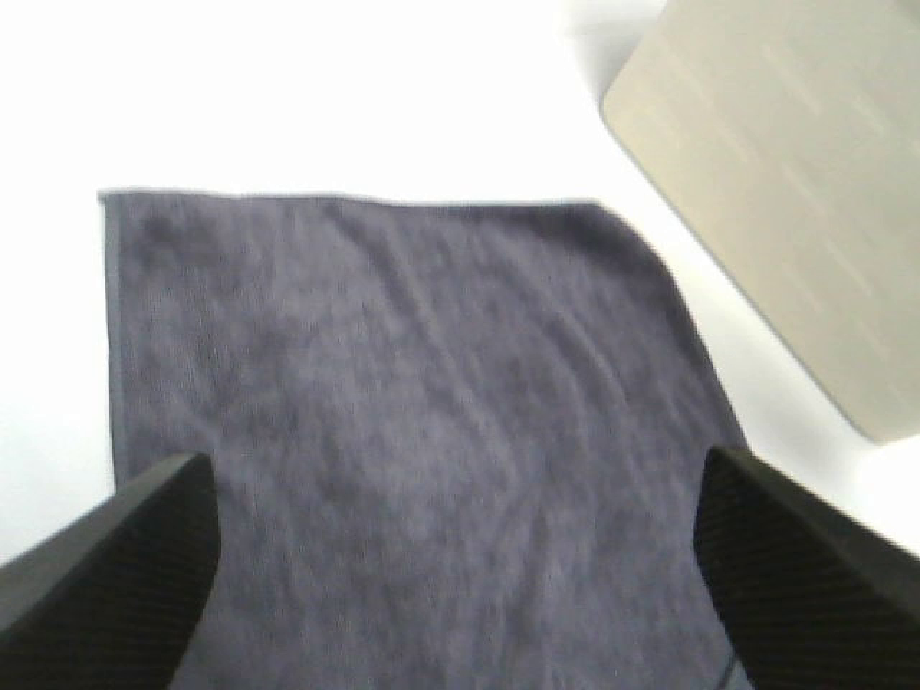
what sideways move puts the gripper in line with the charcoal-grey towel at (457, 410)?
0.3 centimetres to the right
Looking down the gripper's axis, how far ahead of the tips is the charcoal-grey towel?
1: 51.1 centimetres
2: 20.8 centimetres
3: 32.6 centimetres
2
